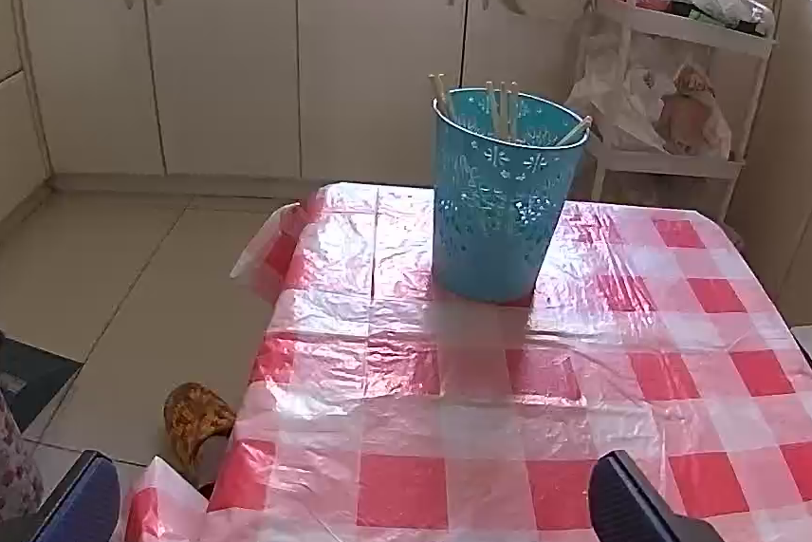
Pushing it away from the image centre, which direction does the slipper go: right or left?
Left
Relative to the slipper, is steering to the left a move away from or toward it?
Toward
